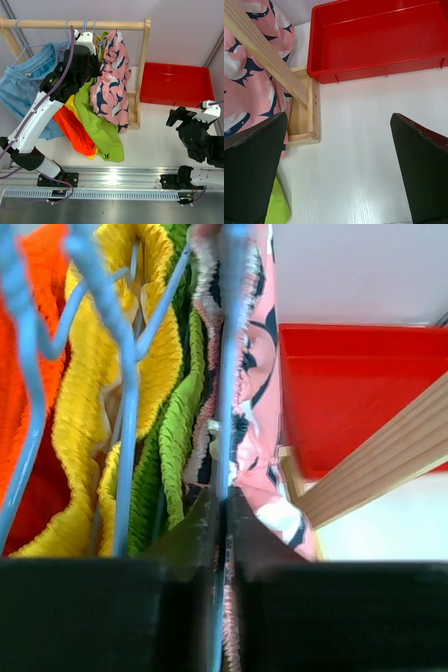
I need to know if the point at <331, 350> is closer than 40 inches to the camera.
(A) Yes
(B) No
A
I need to know if the point at <336, 357> is closer than 70 inches to the camera.
(A) No
(B) Yes
B
I need to know if the point at <428, 249> is closer than 40 inches to the camera.
(A) No
(B) Yes
B
I need to know if the point at <287, 475> is closer than 40 inches to the camera.
(A) No
(B) Yes
B
